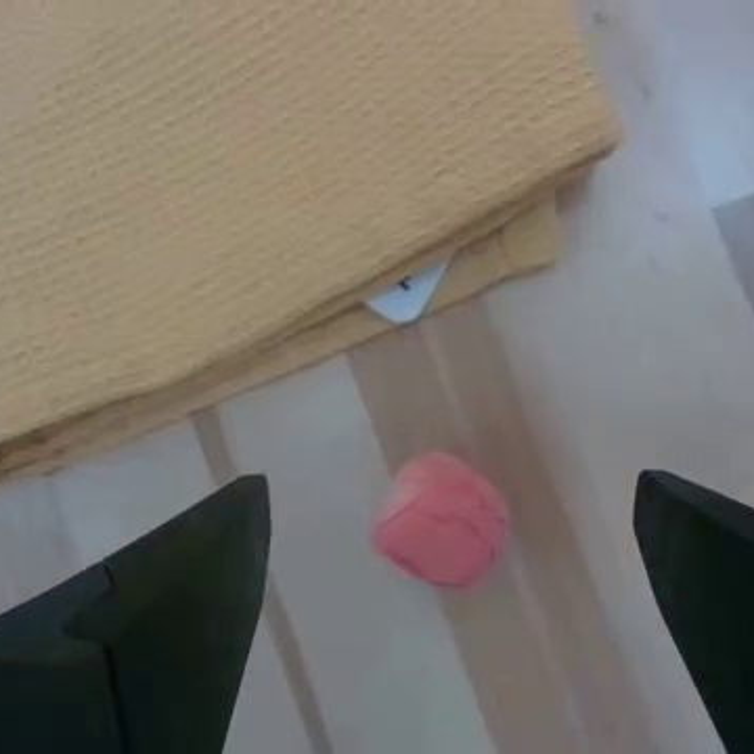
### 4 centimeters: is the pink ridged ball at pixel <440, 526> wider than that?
No

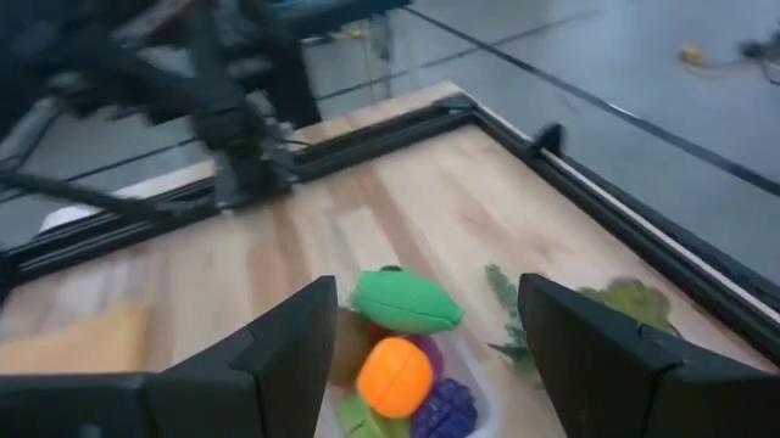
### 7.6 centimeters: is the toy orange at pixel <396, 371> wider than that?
No

